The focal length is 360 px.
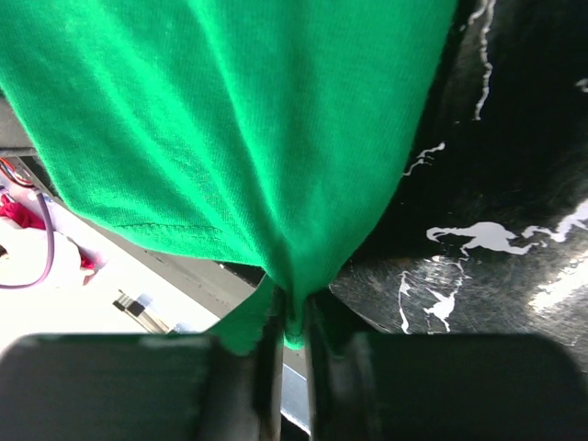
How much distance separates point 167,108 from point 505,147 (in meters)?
0.082

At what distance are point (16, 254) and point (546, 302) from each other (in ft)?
2.700

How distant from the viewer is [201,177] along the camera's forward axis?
0.111 metres

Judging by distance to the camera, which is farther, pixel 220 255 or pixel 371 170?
pixel 220 255

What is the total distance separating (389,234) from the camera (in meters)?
0.104

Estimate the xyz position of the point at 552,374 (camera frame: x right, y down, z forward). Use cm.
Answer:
(2.3, 1.3, 3.2)

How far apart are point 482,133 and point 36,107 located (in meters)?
0.123

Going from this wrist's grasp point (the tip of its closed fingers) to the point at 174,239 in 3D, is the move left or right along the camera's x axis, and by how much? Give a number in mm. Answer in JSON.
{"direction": "left", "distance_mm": 45}

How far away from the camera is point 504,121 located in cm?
6.2

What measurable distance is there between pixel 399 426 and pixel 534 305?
78 millimetres

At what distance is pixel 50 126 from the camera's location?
0.111m

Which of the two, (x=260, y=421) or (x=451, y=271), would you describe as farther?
(x=451, y=271)

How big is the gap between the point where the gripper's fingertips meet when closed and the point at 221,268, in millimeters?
82

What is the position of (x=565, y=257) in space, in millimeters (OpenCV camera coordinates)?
(56, 7, 75)

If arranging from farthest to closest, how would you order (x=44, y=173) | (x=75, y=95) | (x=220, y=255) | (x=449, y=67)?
(x=44, y=173)
(x=220, y=255)
(x=75, y=95)
(x=449, y=67)

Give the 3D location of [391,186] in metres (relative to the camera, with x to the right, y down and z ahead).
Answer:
(0.022, -0.009, 0.083)

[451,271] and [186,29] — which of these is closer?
[186,29]

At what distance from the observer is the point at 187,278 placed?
281 millimetres

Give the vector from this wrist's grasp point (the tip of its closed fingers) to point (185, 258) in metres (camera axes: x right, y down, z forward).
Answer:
(-0.076, 0.004, 0.098)

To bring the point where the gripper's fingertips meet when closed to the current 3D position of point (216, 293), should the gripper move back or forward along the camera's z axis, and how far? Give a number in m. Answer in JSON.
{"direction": "forward", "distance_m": 0.115}

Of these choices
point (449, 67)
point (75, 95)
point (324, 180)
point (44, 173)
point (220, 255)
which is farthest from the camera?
point (44, 173)

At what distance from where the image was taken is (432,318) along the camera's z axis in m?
0.122

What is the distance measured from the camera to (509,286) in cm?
9.0

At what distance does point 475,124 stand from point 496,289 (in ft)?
0.162

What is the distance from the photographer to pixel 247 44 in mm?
66

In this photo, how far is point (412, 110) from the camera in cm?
6.7

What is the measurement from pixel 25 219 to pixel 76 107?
719mm
